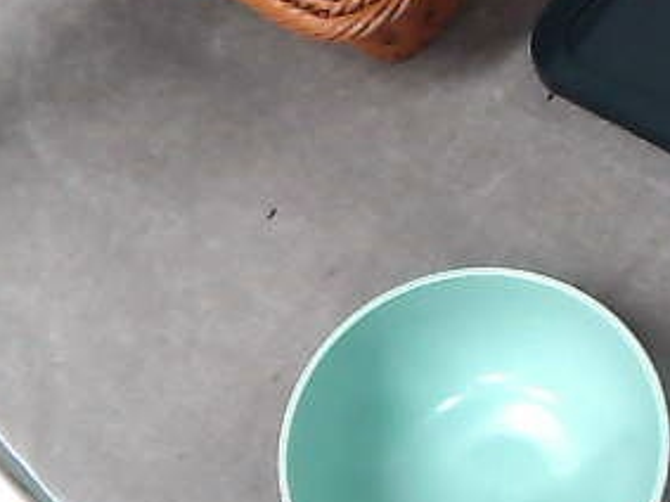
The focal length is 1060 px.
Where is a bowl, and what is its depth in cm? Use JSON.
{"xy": [477, 453], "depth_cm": 37.7}
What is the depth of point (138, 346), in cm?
46.0
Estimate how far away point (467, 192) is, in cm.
42.3
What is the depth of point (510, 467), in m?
0.370
